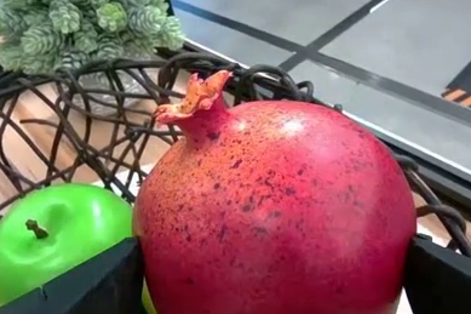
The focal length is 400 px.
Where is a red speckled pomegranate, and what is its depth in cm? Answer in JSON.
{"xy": [273, 206], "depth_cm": 8.4}
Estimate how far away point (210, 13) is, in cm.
218.6
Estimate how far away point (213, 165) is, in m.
0.090
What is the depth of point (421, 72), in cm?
162.4
